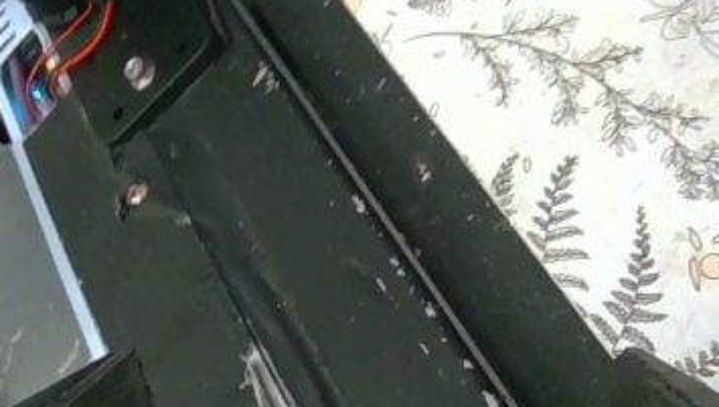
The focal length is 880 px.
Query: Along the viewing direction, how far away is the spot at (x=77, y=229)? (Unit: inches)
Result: 15.0 in.
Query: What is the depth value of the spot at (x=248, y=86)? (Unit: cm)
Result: 36.0 cm.
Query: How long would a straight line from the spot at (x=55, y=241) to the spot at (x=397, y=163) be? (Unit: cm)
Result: 16.4 cm.
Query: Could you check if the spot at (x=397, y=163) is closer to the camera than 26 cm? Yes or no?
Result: No.
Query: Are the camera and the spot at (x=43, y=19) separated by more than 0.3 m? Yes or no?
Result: Yes.
